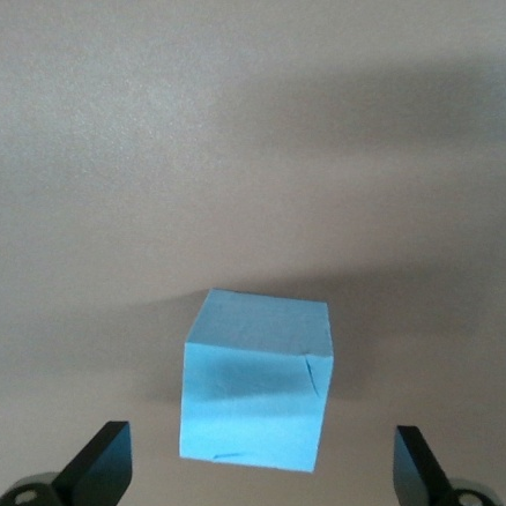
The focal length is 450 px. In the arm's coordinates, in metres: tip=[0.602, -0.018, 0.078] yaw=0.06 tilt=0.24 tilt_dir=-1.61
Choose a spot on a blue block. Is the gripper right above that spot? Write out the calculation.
Blue block: pixel (258, 351)
Where the gripper would land: (268, 409)
Offset right in the image ≈ -0.003 m
Offset up in the image ≈ 0.026 m
Image right, in the arm's axes = (cos(yaw), sin(yaw)) = (cos(0.06), sin(0.06)) = (0.998, 0.060)
Image up, in the arm's axes = (-sin(yaw), cos(yaw)) = (-0.060, 0.998)
Move = offset right × image right + offset up × image up = -0.003 × (0.998, 0.060) + 0.026 × (-0.060, 0.998) = (-0.005, 0.026) m
Goal = tip + move = (0.602, -0.018) + (-0.005, 0.026) = (0.597, 0.008) m
Length of the move = √((-0.005)² + 0.026²) = 0.026 m
Lined up (within 0.02 m)? 0.026 ≥ 0.02, so no
